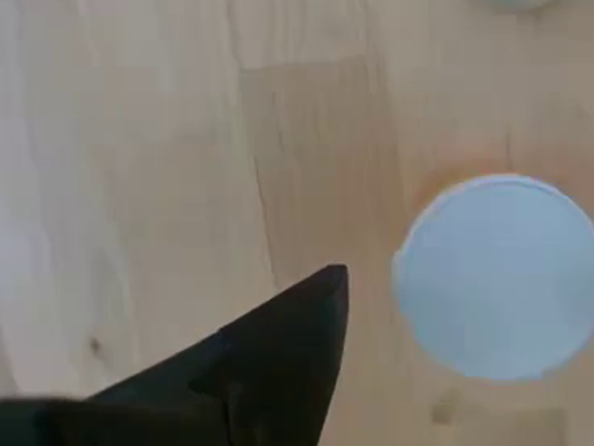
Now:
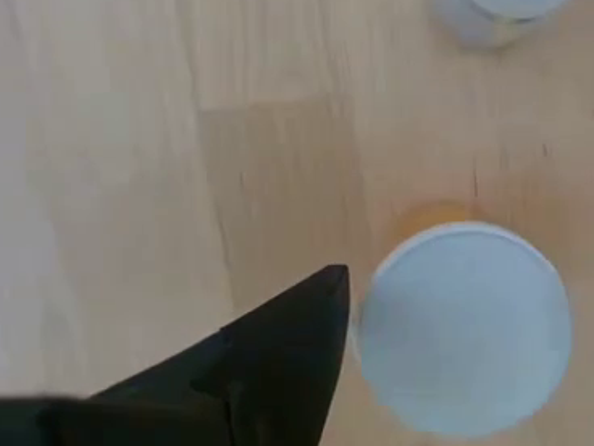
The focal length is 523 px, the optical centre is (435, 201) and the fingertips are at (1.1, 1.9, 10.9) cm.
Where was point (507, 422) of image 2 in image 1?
[535, 371]
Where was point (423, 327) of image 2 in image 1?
[459, 276]
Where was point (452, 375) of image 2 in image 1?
[486, 321]
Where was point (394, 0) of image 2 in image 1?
out of view
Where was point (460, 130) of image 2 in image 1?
[496, 90]
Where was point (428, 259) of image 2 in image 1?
[464, 212]
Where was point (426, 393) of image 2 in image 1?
[461, 337]
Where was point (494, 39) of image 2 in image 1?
out of view
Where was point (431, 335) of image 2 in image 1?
[466, 284]
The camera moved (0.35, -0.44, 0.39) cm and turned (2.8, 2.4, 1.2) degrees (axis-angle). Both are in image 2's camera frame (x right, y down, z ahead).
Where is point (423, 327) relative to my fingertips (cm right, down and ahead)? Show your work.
Same point in image 1: (459, 276)
Lens distortion: small
Without the rotation = (459, 276) rotated by (-2.8, -2.4, -1.2) degrees = (439, 302)
Parallax in y = 302 - 327 = -25 px
Pixels from centre = 302 - 201 = 101 px
Depth = (focal length * move down - pixels from centre * move ahead) / parallax = (523 * (-0.44) - 101 * 0.39) / (-25) = (-230.12 - 39.39) / (-25) = -269.51 / (-25) = 10.8 cm
Right of the camera = (x - centre x) * depth / focal length = (423 - 435) * 10.8 / 523 = -0.2 cm
Down from the camera = (y - centre y) * depth / focal length = (327 - 201) * 10.8 / 523 = 2.6 cm
Offset = (right, down, depth) - fingertips = (-0.2, 2.6, 10.8) - (1.1, 1.9, 10.9) = (-1.3, 0.7, -0.1) cm
Between the fingers? yes
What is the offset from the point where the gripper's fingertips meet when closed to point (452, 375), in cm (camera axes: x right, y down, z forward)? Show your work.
Same point in image 1: (486, 321)
Lens distortion: small
Without the rotation = (486, 321) rotated by (-2.8, -2.4, -1.2) degrees = (467, 347)
Parallax in y = 347 - 375 = -28 px
Pixels from centre = 347 - 201 = 146 px
Depth = (focal length * move down - pixels from centre * move ahead) / parallax = (523 * (-0.44) - 146 * 0.39) / (-28) = (-230.12 - 56.94) / (-28) = -287.06 / (-28) = 10.3 cm
Right of the camera = (x - centre x) * depth / focal length = (452 - 435) * 10.3 / 523 = 0.3 cm
Down from the camera = (y - centre y) * depth / focal length = (375 - 201) * 10.3 / 523 = 3.4 cm
Offset = (right, down, depth) - fingertips = (0.3, 3.4, 10.3) - (1.1, 1.9, 10.9) = (-0.8, 1.5, -0.6) cm
Between the fingers? maybe
